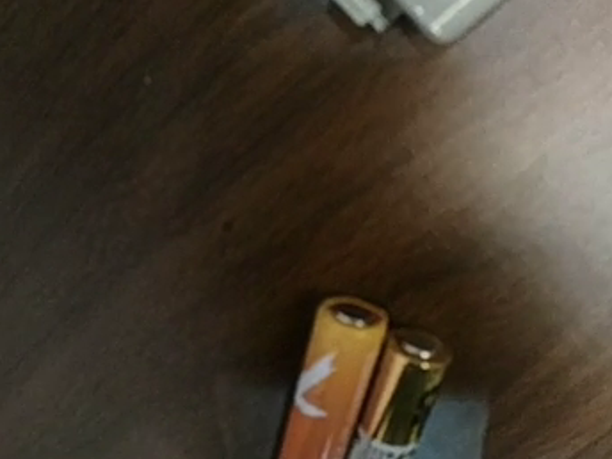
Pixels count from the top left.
**Question:** How distant is the spot at <105, 118> from the spot at <490, 146> in millimeters? No need to be exact. Number only.
**Answer:** 56

**Question:** Camera distance of the spot at <253, 454> in millimeters? No need to be exact. Number only.
**Answer:** 103

**Question:** How much distance lies between the spot at <253, 454> and the spot at <100, 337>, point to point in millimeters? No need to be exact. Number only.
**Answer:** 34

**Question:** Need depth of the spot at <59, 57> from the camera. [millimeters] No need to be exact. Number only.
**Answer:** 84

**Question:** What's the z-distance of the spot at <554, 45> from the camera in millimeters? No need to be exact. Number only.
**Answer:** 75

**Question:** Quick one: depth of the spot at <105, 118> in millimeters? No need to be exact. Number only.
**Answer:** 86

**Question:** Taking depth into account, what's the distance between the spot at <554, 45> and the spot at <545, 411> in millimeters? No need to be exact. Number only.
**Answer:** 60

